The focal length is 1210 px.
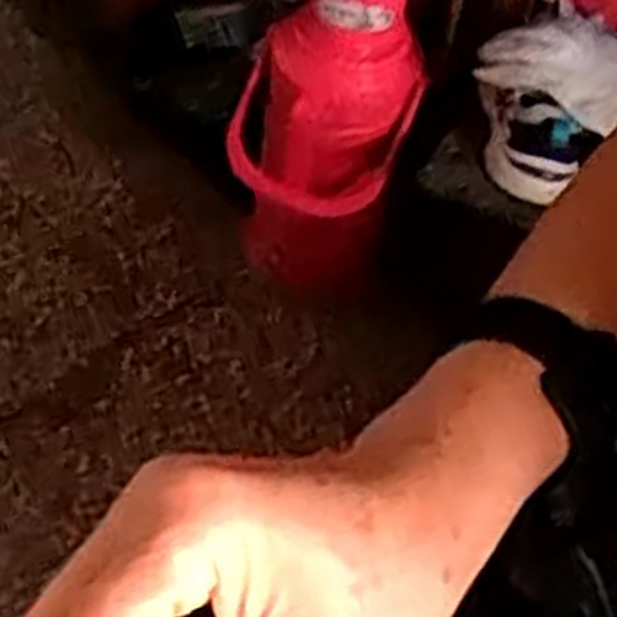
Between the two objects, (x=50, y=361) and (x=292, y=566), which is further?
(x=50, y=361)

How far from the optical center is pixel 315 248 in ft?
4.359

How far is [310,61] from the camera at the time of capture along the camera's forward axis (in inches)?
44.35

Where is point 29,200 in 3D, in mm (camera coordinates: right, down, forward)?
(-332, -129, 1423)

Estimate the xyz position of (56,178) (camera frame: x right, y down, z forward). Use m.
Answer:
(-0.306, -0.157, 1.448)

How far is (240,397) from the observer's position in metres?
1.267

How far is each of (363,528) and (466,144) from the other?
869 millimetres

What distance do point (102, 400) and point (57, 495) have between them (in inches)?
4.92

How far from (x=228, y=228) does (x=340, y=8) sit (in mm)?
389

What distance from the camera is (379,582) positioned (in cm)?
31.8

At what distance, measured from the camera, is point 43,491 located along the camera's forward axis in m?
1.167

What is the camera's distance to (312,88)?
1.137 metres

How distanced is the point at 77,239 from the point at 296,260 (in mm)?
270

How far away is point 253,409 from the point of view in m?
1.269

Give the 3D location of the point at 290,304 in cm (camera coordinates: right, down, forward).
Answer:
(-2.0, -0.5, 130.7)

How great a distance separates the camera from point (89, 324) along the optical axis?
1.318 m

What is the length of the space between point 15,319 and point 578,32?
667 millimetres

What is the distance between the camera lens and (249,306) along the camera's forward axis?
1.312 metres

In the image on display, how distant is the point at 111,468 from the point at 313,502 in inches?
35.52
